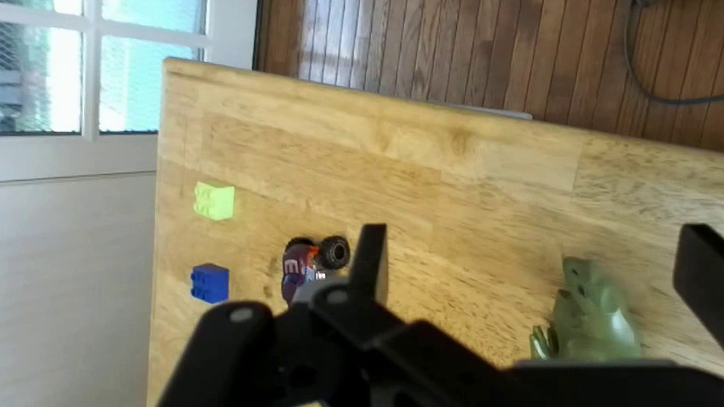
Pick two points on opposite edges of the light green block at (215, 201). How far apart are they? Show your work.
Physical size ≈ 3.7 cm
Opposite edges: (194, 199), (233, 203)
Size in pixels = √((233 − 194)² + (203 − 199)²) = 39 px
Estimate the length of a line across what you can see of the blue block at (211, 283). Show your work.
Physical size ≈ 3.5 cm
Opposite edges: (192, 283), (228, 283)
Size in pixels = 228 − 192 = 36 px
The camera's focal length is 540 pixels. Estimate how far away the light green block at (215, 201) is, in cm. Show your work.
Distance = focal length × physical size / size in pixels = 540 × 3.7 / 39 = 51.2 cm
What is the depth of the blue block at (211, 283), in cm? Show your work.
Distance = focal length × physical size / size in pixels = 540 × 3.5 / 36 = 52.5 cm
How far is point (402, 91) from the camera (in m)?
1.547
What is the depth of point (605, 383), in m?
0.091
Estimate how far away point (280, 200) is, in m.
0.489
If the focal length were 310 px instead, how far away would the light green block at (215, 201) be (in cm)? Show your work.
Distance = focal length × physical size / size in pixels = 310 × 3.7 / 39 = 29.4 cm
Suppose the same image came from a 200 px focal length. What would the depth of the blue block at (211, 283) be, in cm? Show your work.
Distance = focal length × physical size / size in pixels = 200 × 3.5 / 36 = 19.4 cm
